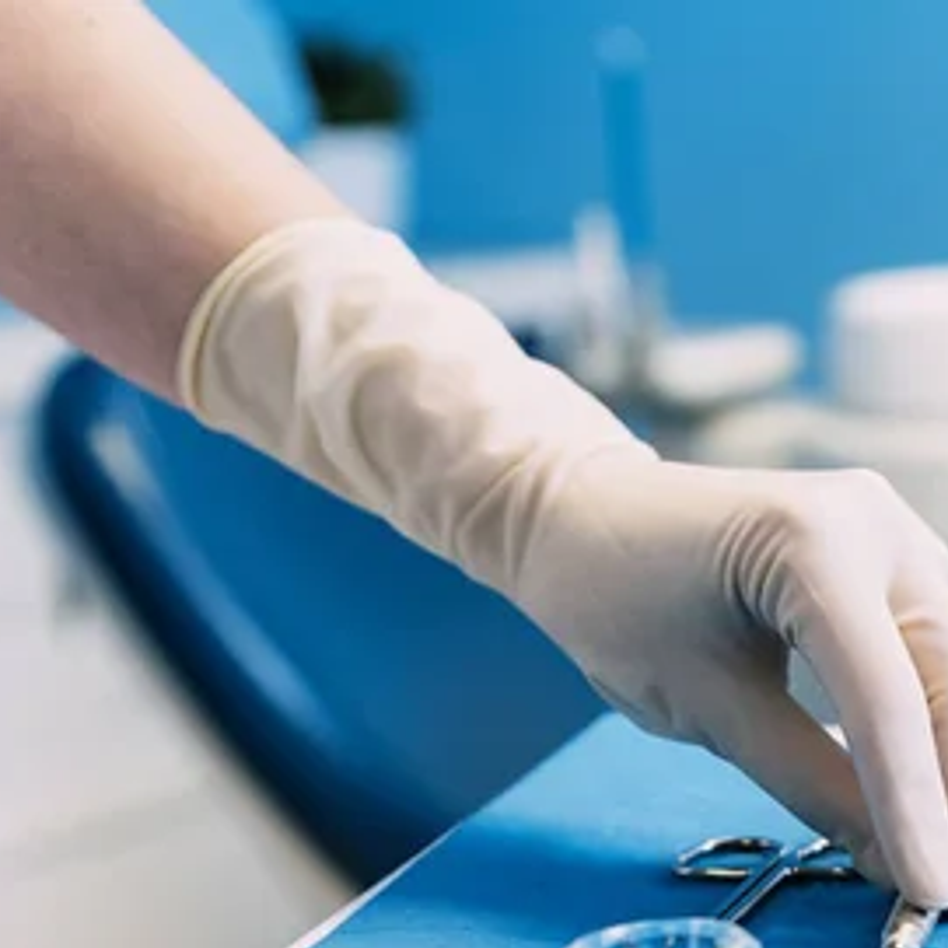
- How far is the stainless steel scissors seen at (760, 869) located from the white latex glove seen at (641, 550)?
- 9.0 centimetres
- What's the range from the camera to the white latex glove?
- 89.8 centimetres
